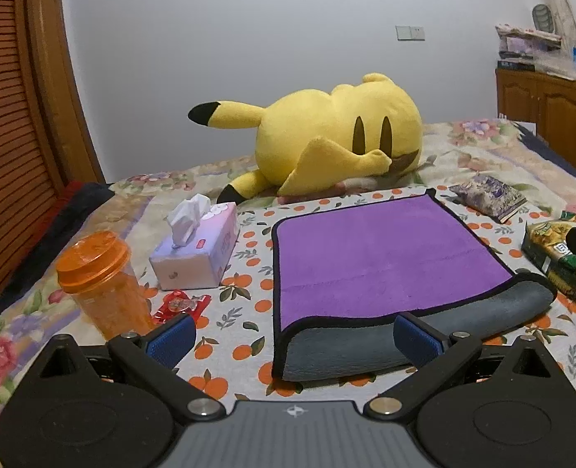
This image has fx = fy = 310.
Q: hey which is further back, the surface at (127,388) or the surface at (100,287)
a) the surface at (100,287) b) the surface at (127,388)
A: a
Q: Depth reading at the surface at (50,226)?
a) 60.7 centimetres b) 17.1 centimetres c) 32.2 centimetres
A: a
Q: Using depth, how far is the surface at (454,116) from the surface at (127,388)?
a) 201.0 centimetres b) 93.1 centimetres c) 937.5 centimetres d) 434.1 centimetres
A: a
